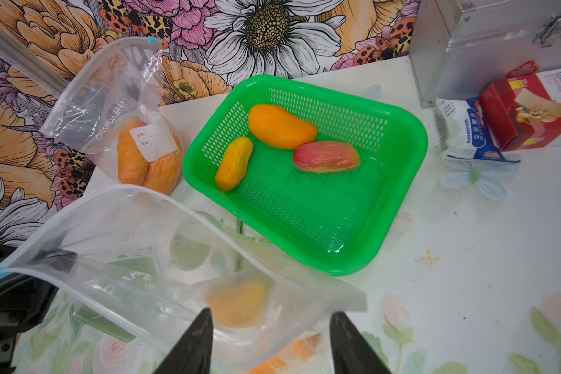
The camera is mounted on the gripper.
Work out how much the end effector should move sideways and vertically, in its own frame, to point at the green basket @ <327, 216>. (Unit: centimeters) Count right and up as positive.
10.0, -12.6
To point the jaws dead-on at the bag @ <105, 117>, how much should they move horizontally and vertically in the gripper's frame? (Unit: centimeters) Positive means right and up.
-28.3, 2.9
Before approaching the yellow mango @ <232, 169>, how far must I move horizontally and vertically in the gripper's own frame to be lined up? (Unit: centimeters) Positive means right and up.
-8.3, -7.3
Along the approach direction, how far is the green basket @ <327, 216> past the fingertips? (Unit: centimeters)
27.5
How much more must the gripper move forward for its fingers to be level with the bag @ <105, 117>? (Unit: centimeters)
31.6
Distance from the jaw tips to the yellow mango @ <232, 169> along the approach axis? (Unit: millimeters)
358
